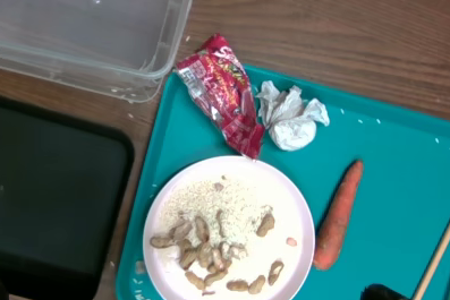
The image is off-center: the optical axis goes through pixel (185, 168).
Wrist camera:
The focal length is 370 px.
Express the red wrapper's location in a fingertip-centered frame whose axes match the camera (x right, y up, z backward). Units: millimeters.
Answer:
30, 131, -289
Give the vector from the gripper fingertips to the carrot in millimeters, in the camera frame with x right, y up, z backward.
Answer:
163, -32, -304
